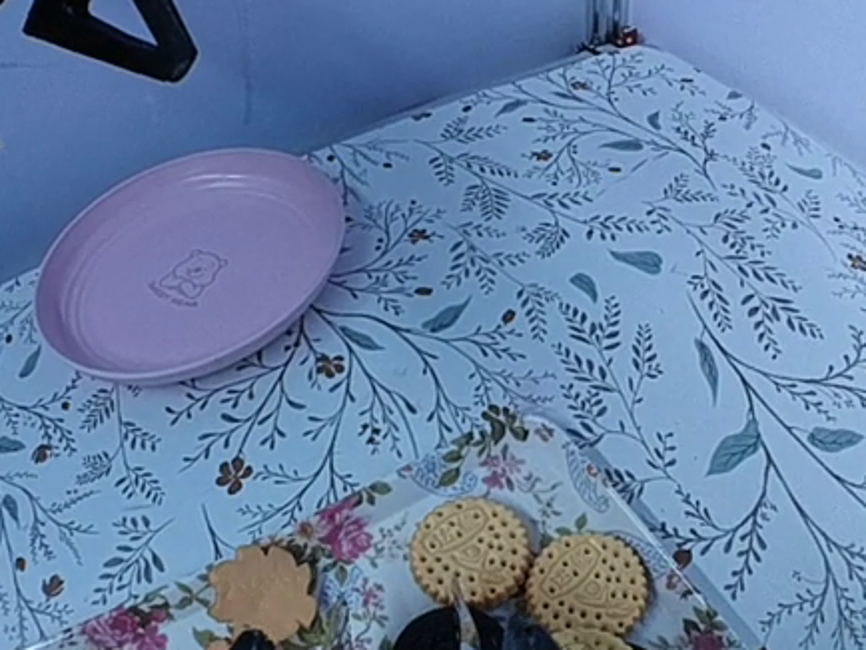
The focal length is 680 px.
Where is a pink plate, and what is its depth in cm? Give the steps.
Location: (200, 258)
Opposite edges: (47, 338), (336, 193)
Apparent span = √((336 - 47)² + (338 - 193)²) = 323 px
Physical span ≈ 19.3 cm
Depth = focal length × physical span / apparent span = 680 × 19.3 / 323 = 40.6 cm
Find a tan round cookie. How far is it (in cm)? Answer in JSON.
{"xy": [469, 543], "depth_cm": 25.6}
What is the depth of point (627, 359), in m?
0.322
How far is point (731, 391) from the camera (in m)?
0.299
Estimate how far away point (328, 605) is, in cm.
25.6
